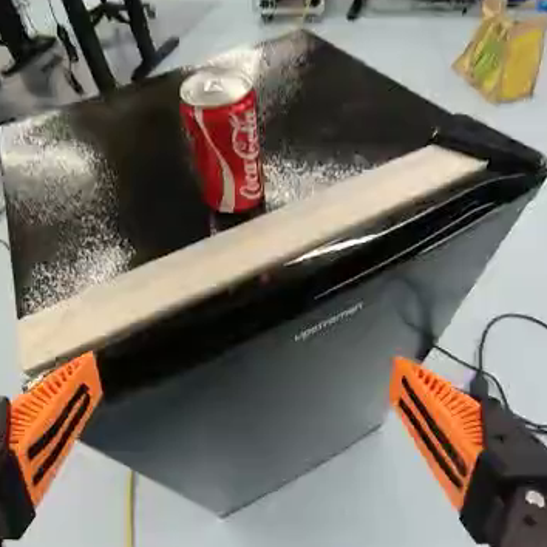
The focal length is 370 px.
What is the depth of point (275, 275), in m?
0.303
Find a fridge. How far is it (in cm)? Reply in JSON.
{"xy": [275, 394], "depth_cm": 41.3}
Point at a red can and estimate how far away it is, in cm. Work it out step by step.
Location: (229, 146)
Endpoints: (189, 144), (258, 137)
Span in pixels = √((258 - 189)² + (144 - 137)²) = 69 px
Real span ≈ 5.5 cm
Depth = focal length × real span / span in pixels = 370 × 5.5 / 69 = 29.5 cm
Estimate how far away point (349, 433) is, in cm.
80.9
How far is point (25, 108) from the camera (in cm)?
226.2
